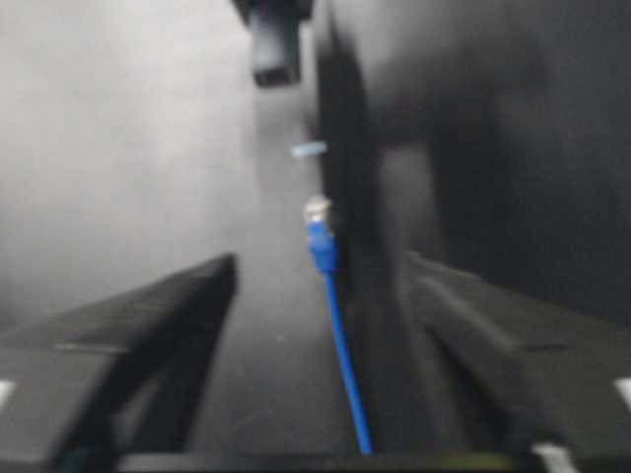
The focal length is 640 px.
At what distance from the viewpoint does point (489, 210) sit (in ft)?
1.016

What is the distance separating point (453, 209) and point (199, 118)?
15.6 cm

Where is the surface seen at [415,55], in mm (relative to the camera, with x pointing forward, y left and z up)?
(357, -58, 106)

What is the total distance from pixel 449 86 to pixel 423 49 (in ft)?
0.096

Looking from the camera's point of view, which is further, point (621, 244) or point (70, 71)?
point (70, 71)

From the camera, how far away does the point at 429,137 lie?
33.4cm

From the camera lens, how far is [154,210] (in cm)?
35.2

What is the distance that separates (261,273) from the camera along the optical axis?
323mm

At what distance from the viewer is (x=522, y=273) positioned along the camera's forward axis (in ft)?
0.964

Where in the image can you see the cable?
(339,335)

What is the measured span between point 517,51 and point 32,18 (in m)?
0.322

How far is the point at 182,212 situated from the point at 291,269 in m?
0.072

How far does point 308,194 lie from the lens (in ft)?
1.103

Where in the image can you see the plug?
(316, 212)

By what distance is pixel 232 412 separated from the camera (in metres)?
0.296

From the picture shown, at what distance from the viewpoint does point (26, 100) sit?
408mm

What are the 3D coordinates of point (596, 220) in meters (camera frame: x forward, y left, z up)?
(0.297, -0.132, 0.012)

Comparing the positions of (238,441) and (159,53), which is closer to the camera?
(238,441)
